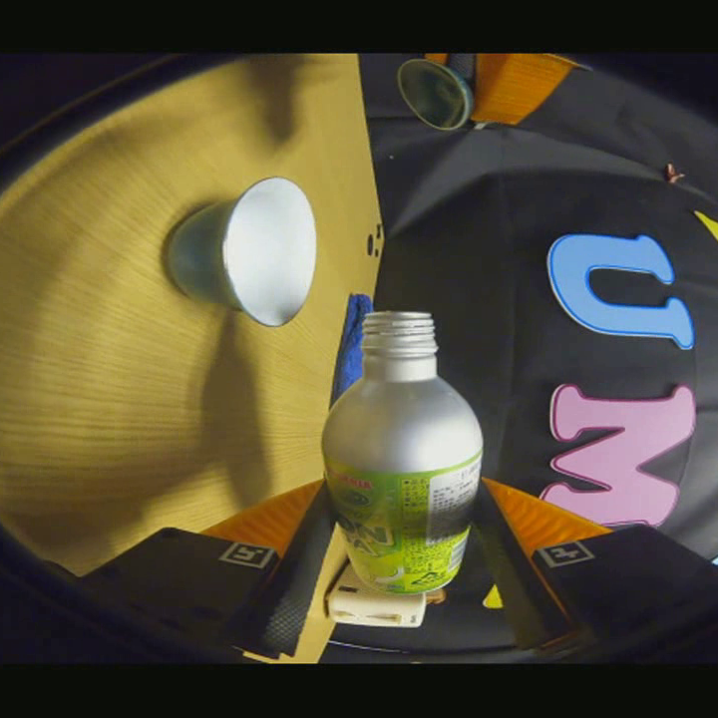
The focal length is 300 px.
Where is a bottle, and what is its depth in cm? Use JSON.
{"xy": [404, 430], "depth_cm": 10.1}
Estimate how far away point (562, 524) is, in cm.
9.0
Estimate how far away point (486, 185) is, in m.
0.485
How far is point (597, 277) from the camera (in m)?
0.470
